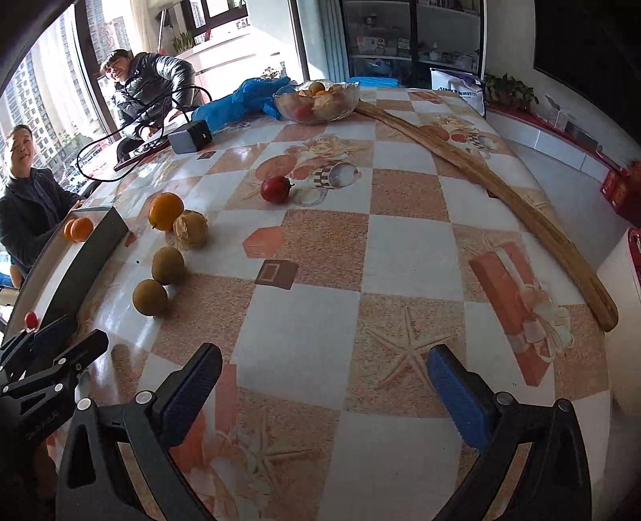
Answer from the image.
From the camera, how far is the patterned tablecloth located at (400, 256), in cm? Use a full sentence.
The camera depth at the patterned tablecloth located at (400, 256) is 15.1 centimeters.

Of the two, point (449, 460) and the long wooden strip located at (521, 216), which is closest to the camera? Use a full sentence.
Looking at point (449, 460) and the long wooden strip located at (521, 216), what sits nearer the lens is point (449, 460).

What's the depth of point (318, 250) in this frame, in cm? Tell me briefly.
The camera sees point (318, 250) at a depth of 16.1 centimeters.

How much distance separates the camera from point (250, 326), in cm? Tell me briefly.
From the lens, point (250, 326) is about 13.5 centimeters away.

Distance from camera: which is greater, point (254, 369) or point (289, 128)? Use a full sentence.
Of point (254, 369) and point (289, 128), the more distant from the viewpoint is point (289, 128).

